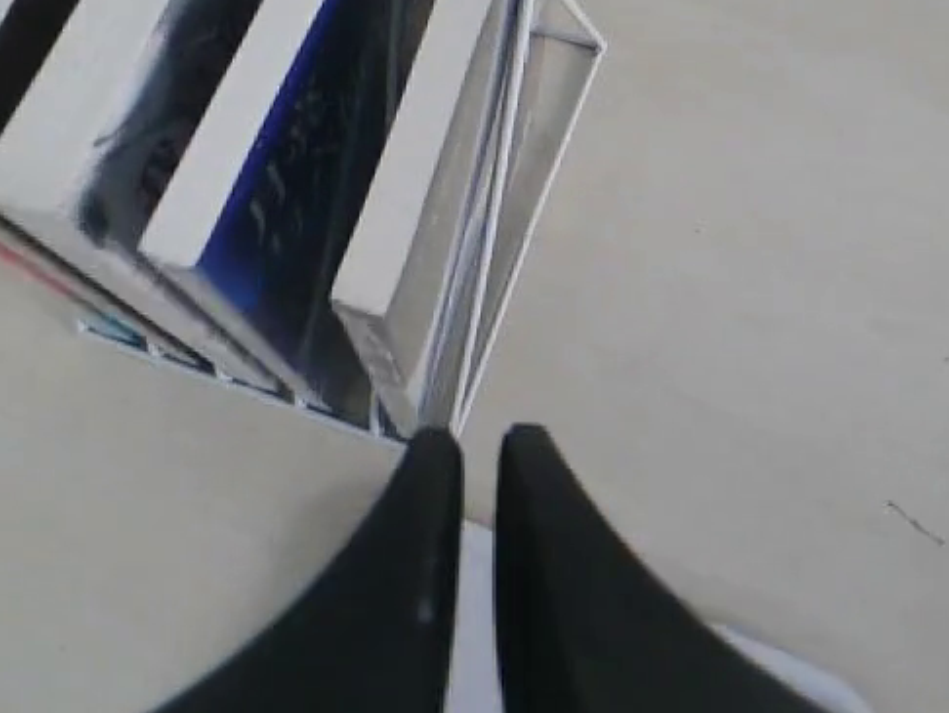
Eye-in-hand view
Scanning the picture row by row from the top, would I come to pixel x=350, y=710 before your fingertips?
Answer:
No.
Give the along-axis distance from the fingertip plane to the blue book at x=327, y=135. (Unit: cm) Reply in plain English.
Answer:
For the fingertips to be even with the blue book at x=327, y=135, the arm must advance 12.4 centimeters.
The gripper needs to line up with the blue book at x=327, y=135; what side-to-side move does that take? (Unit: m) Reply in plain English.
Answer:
With respect to the gripper tips, the lateral displacement of the blue book at x=327, y=135 is 0.037 meters to the left.
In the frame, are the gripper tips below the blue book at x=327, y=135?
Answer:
Yes.
